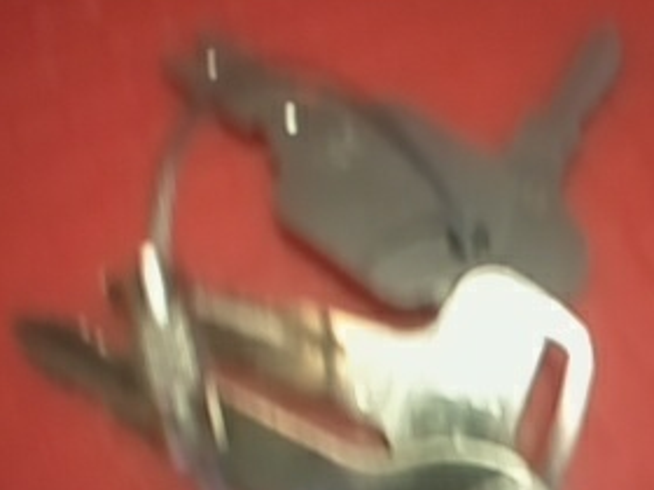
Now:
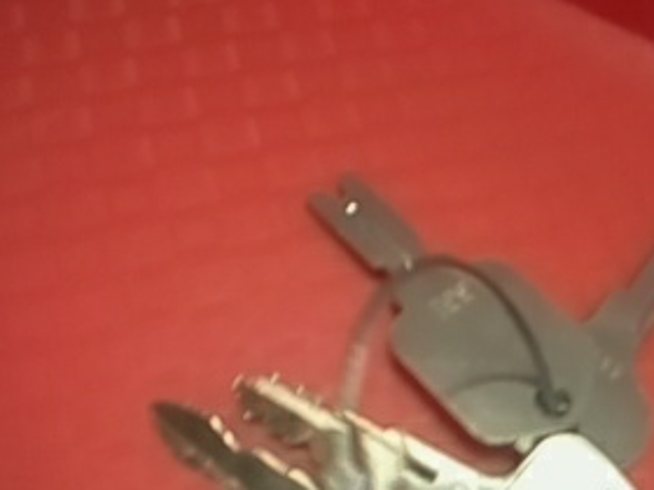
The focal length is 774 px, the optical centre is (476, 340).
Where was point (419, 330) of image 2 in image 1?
[304, 188]
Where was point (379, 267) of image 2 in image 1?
[251, 128]
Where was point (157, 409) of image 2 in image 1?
[17, 329]
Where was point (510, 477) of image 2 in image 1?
[427, 331]
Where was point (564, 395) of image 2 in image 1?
[480, 232]
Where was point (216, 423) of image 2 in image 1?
[84, 333]
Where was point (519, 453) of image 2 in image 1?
[435, 302]
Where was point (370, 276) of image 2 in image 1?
[244, 140]
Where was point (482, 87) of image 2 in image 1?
out of view
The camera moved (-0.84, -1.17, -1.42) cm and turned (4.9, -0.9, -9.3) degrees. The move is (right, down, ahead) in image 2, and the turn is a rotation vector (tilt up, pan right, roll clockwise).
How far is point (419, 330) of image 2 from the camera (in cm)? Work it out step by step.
Same point in image 1: (304, 188)
Lens distortion: small
Without the rotation = (304, 188) rotated by (-4.9, 0.9, 9.3) degrees = (340, 232)
Disparity in y = 232 − 330 = -98 px
Pixels from centre = 232 − 340 = -108 px
Depth = (focal length × move down − pixels from centre × move ahead) / disparity = (774 × (-1.17) − (-108) × (-1.42)) / (-98) = (-905.58 − 153.36) / (-98) = -1058.94 / (-98) = 10.8 cm
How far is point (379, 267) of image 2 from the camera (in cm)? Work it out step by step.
Same point in image 1: (251, 128)
Lens distortion: small
Without the rotation = (251, 128) rotated by (-4.9, 0.9, 9.3) degrees = (300, 167)
Disparity in y = 167 − 267 = -100 px
Pixels from centre = 167 − 340 = -173 px
Depth = (focal length × move down − pixels from centre × move ahead) / disparity = (774 × (-1.17) − (-173) × (-1.42)) / (-100) = (-905.58 − 245.66) / (-100) = -1151.24 / (-100) = 11.5 cm
